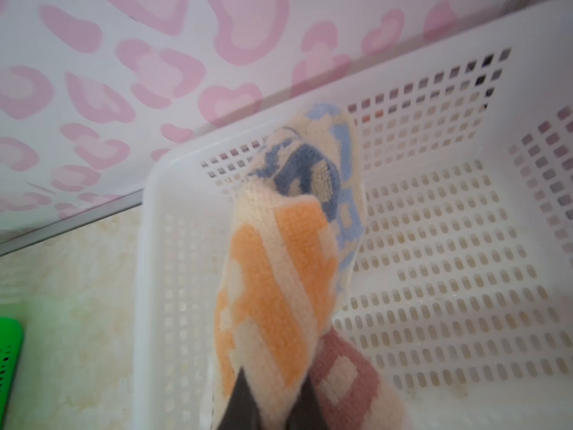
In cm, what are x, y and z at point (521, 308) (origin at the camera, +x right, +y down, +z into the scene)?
(18.7, 7.0, 20.3)

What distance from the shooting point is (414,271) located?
0.228m

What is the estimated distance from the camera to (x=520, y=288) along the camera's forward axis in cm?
20.7

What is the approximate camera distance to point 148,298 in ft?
0.579

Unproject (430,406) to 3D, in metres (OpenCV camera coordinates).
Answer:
(0.116, 0.146, 0.202)

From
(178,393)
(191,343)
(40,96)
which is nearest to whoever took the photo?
(178,393)

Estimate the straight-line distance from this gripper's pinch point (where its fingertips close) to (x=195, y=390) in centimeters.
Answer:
13.3

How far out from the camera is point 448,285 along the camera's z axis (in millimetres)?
219

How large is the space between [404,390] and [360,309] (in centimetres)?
6.6

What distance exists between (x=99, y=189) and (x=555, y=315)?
20.84 inches

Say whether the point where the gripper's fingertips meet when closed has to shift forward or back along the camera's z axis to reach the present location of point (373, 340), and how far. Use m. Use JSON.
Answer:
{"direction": "forward", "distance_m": 0.127}

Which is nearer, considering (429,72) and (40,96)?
(429,72)

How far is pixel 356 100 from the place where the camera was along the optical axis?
0.188m

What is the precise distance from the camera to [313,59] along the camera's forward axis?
244 mm

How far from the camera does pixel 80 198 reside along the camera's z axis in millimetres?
360

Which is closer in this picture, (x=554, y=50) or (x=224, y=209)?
(x=554, y=50)

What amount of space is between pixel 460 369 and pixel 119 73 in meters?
0.378

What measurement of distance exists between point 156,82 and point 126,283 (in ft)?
0.792

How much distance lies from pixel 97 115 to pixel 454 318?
38.8 cm

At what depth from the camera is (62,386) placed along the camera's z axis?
292mm

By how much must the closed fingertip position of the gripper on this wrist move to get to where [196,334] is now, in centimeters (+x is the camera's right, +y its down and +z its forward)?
(-6.9, 4.3, 10.3)

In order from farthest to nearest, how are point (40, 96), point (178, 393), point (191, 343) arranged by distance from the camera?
1. point (40, 96)
2. point (191, 343)
3. point (178, 393)

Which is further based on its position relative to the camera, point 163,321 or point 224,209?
point 224,209

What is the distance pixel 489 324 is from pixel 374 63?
252 mm

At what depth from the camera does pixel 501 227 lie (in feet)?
0.729

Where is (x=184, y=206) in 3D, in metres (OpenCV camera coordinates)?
(-0.097, -0.007, 0.224)

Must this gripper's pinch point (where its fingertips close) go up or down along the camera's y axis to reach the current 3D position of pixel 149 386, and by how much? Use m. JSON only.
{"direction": "down", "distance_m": 0.059}
